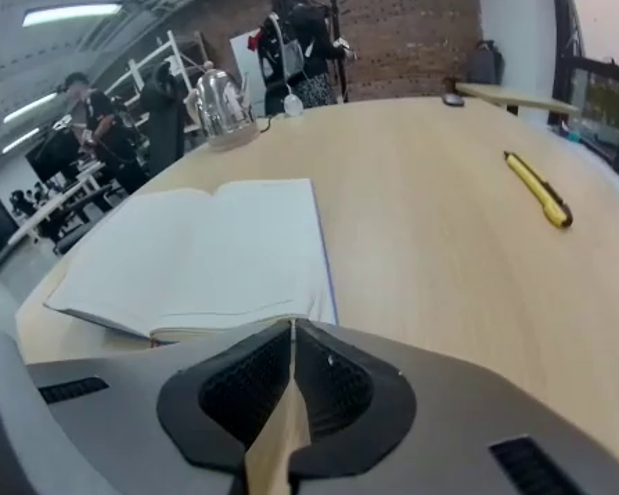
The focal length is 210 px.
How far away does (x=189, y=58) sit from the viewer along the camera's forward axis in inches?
78.73

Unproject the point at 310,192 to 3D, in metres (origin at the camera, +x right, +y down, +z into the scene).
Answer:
(0.002, -0.068, 0.255)

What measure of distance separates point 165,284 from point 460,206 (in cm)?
29.9

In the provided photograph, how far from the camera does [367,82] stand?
7.373ft

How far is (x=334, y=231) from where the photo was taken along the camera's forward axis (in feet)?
0.67

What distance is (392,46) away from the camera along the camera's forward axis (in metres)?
1.84

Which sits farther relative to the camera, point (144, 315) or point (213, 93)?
point (213, 93)

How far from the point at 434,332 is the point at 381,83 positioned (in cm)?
316.8

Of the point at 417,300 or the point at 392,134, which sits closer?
the point at 417,300

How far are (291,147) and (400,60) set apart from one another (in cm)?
290.3

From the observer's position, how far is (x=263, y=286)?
154 mm

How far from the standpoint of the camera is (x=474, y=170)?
231 mm

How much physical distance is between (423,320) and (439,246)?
0.230ft

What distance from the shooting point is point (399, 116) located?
1.436 ft

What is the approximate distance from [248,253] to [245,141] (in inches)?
17.26

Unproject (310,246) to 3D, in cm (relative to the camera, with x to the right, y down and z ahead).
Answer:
(0.1, -0.1, 18.4)

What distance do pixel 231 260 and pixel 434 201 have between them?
21.4cm

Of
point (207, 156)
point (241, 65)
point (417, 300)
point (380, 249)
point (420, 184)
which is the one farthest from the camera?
point (241, 65)

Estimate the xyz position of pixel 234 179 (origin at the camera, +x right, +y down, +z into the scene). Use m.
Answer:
(-0.132, -0.120, 0.341)

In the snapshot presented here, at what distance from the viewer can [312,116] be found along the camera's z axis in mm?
572

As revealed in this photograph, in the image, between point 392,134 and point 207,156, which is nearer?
point 392,134

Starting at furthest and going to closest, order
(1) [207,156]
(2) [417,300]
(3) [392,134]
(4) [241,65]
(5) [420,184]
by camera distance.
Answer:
(4) [241,65] → (1) [207,156] → (3) [392,134] → (5) [420,184] → (2) [417,300]

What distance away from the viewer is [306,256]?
6.88 inches
